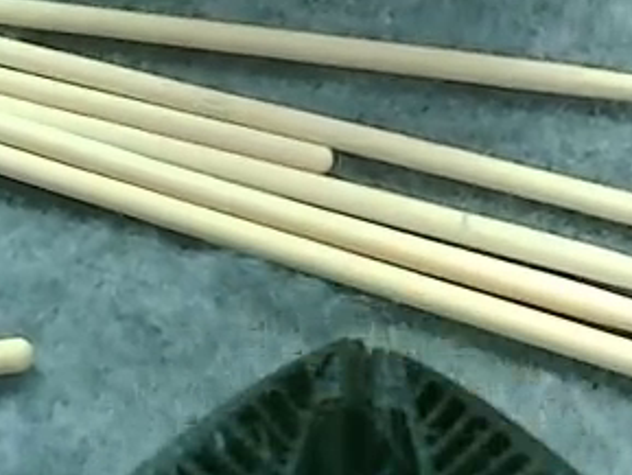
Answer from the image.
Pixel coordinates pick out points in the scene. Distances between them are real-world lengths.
dist point (145, 198) to point (438, 351):
6 centimetres
camera depth of point (145, 198):
18 centimetres
depth at point (438, 351):
17 centimetres
estimated 3D distance, point (256, 257) to point (407, 314):
3 centimetres
